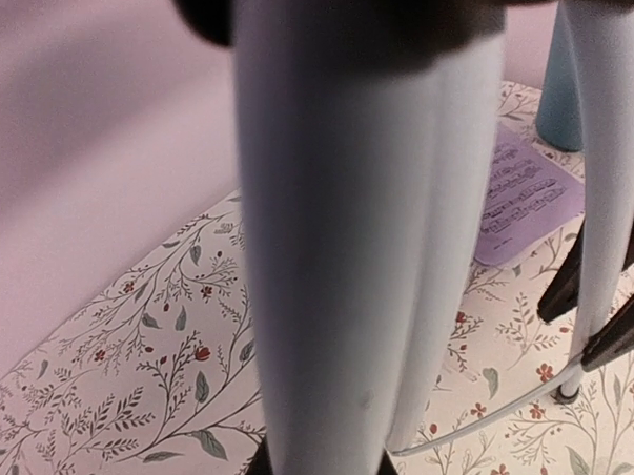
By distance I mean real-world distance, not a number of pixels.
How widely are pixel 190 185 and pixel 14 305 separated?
0.893 feet

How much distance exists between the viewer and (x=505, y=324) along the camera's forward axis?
0.283 meters

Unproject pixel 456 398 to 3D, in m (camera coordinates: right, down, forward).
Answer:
(0.110, 0.128, 0.250)

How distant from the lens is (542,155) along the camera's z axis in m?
0.422

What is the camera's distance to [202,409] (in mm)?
276

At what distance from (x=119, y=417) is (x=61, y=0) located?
39.7 centimetres

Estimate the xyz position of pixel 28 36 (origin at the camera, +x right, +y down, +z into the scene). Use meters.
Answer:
(-0.265, -0.182, 0.218)

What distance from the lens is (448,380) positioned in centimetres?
26.1

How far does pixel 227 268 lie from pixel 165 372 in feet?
0.428

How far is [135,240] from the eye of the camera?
0.410 metres

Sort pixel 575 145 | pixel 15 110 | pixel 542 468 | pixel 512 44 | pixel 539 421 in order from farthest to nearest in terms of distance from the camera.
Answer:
pixel 512 44
pixel 575 145
pixel 15 110
pixel 539 421
pixel 542 468

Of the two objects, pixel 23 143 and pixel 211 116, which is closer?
pixel 23 143

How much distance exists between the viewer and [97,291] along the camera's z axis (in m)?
0.393

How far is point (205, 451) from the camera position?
250 millimetres

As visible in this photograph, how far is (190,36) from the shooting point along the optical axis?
0.344m

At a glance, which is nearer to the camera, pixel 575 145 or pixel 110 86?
pixel 110 86

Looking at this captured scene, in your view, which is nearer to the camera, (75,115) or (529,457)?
(529,457)

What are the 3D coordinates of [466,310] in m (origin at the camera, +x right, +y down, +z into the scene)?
(0.134, 0.066, 0.300)

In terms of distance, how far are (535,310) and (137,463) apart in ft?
1.253

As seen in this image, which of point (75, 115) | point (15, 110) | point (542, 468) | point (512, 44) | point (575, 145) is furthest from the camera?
point (512, 44)

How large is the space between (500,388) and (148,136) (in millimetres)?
430

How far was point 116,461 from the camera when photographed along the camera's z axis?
9.64 inches

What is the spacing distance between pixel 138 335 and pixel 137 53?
297 mm
